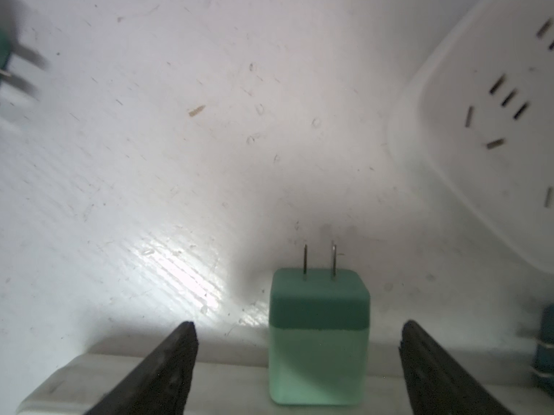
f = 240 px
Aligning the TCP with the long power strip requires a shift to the left.
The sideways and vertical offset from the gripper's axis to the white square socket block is 8.9 cm to the right and 6.6 cm up.
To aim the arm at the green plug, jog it 0.9 cm to the right and 0.5 cm down.
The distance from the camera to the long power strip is 9.9 cm.
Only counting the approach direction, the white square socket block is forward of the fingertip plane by 2.7 cm.
